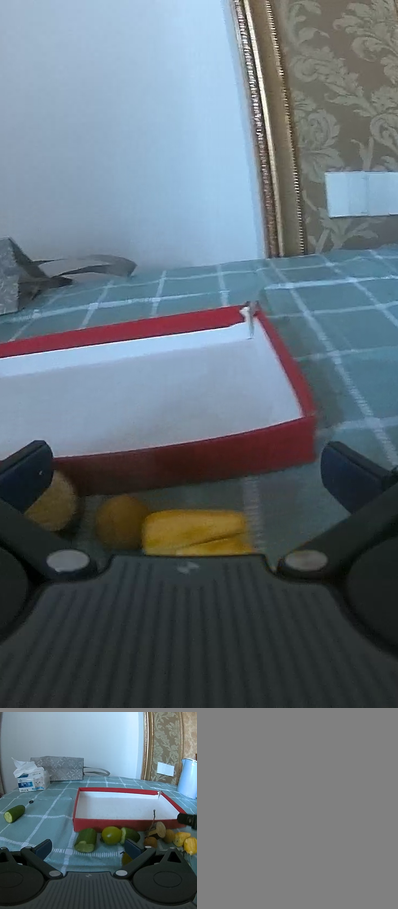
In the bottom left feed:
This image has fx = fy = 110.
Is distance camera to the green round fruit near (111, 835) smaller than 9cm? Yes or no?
no
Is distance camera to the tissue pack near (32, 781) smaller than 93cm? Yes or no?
yes
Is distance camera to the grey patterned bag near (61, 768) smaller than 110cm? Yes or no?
yes
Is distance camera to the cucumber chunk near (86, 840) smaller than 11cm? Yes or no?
no
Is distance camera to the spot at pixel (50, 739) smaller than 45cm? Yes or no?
no
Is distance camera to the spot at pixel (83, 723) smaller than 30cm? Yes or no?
no
